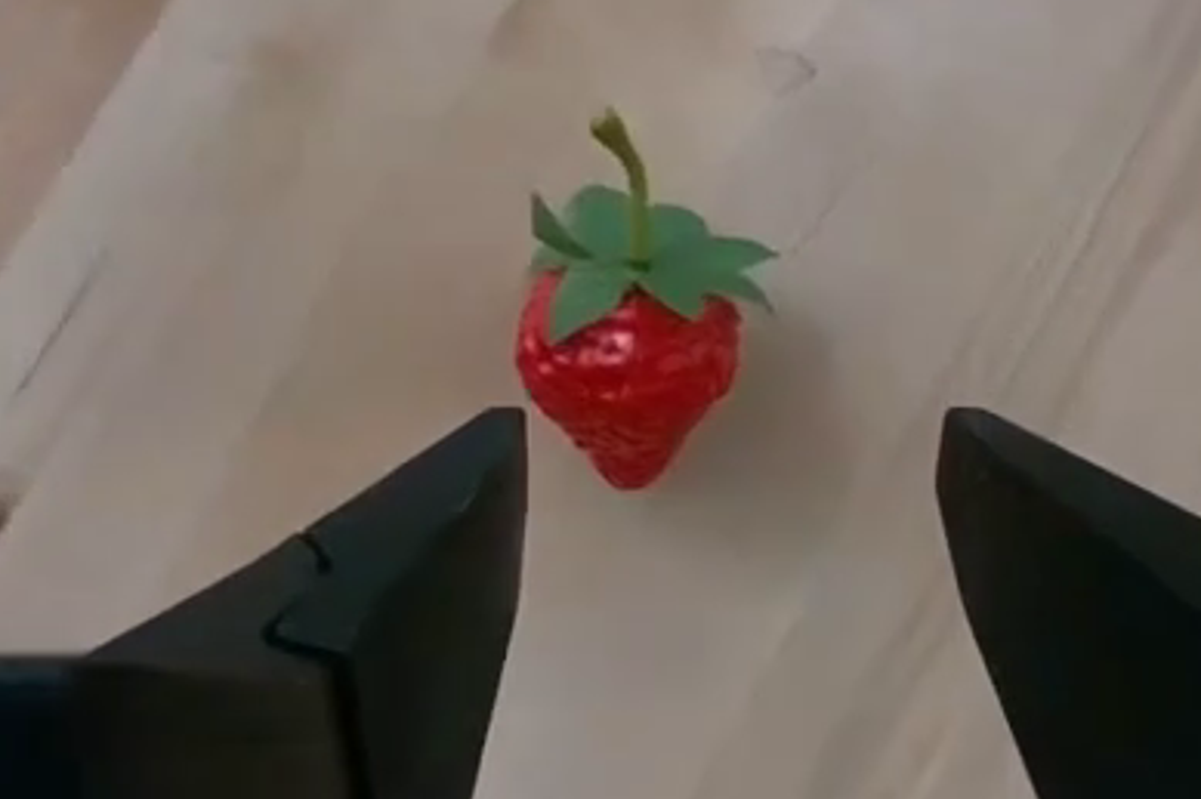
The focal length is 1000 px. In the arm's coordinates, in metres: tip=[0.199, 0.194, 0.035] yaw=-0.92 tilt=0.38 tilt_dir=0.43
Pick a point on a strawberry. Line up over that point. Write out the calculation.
Strawberry: pixel (628, 353)
Spot straight below the gripper: (714, 425)
Gap right in the picture ≈ -0.013 m
Gap up in the picture ≈ 0.010 m
Picture right, in the arm's axes = (cos(yaw), sin(yaw)) = (cos(-0.92), sin(-0.92)) = (0.606, -0.796)
Picture up, in the arm's axes = (-sin(yaw), cos(yaw)) = (0.796, 0.606)
Move = gap right × picture right + gap up × picture up = -0.013 × (0.606, -0.796) + 0.010 × (0.796, 0.606) = (0.000, 0.016) m
New position = tip + move = (0.199, 0.194) + (0.000, 0.016) = (0.199, 0.210) m
Length of the move = √(0.000² + 0.016²) = 0.016 m
Already lined up (within 0.02 m)? 0.016 < 0.02, so yes
